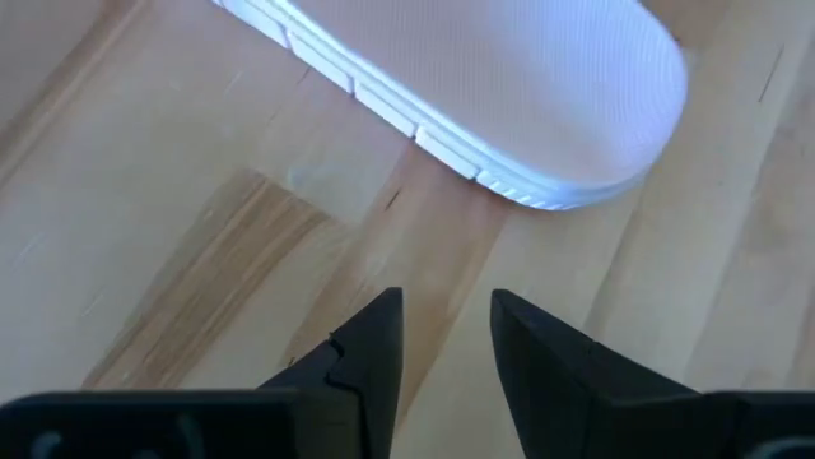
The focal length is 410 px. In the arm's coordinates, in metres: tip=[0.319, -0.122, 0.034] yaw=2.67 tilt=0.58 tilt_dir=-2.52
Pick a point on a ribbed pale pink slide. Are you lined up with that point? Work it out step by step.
Ribbed pale pink slide: at (530, 87)
Spot straight below the gripper: (409, 305)
Offset right in the picture ≈ 0.054 m
Offset up in the picture ≈ 0.090 m
Picture right, in the arm's axes = (cos(yaw), sin(yaw)) = (cos(2.67), sin(2.67)) = (-0.891, 0.454)
Picture up, in the arm's axes = (-sin(yaw), cos(yaw)) = (-0.454, -0.891)
Move = offset right × picture right + offset up × picture up = 0.054 × (-0.891, 0.454) + 0.090 × (-0.454, -0.891) = (-0.089, -0.056) m
New position = tip + move = (0.319, -0.122) + (-0.089, -0.056) = (0.230, -0.178) m
Distance to move = √((-0.089)² + (-0.056)²) = 0.105 m
Lined up (within 0.02 m)? 0.105 ≥ 0.02, so no
